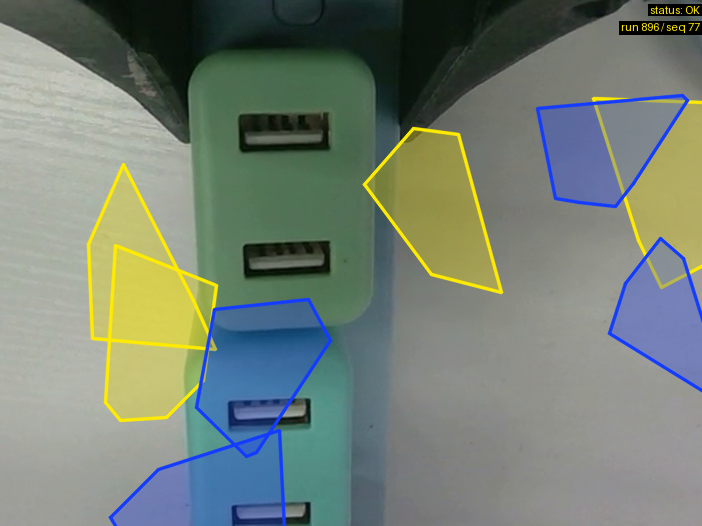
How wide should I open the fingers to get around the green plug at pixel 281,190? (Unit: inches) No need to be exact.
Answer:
1 inch.
